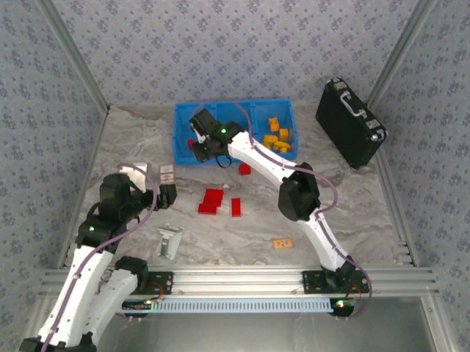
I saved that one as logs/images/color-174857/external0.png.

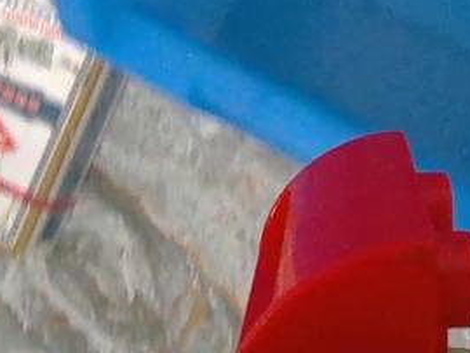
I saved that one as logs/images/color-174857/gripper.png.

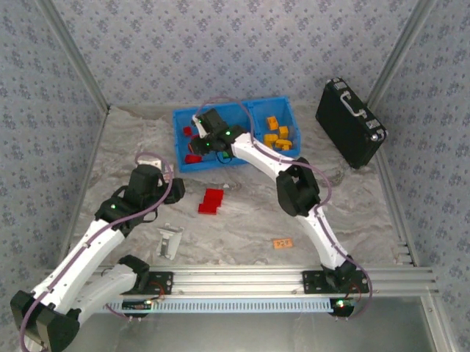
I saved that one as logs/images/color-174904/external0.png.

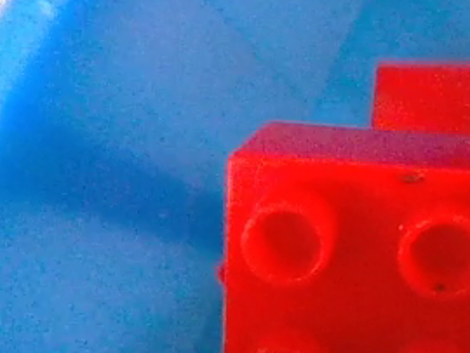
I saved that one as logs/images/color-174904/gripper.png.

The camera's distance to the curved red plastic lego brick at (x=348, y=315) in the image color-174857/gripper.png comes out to 2.4 in.
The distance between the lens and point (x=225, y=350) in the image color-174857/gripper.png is 9.0 in.
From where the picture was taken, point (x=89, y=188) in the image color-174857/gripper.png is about 9.6 in away.
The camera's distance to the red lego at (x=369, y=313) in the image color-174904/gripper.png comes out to 2.9 in.
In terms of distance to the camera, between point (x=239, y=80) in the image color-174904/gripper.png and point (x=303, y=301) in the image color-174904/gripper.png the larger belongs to point (x=239, y=80) in the image color-174904/gripper.png.
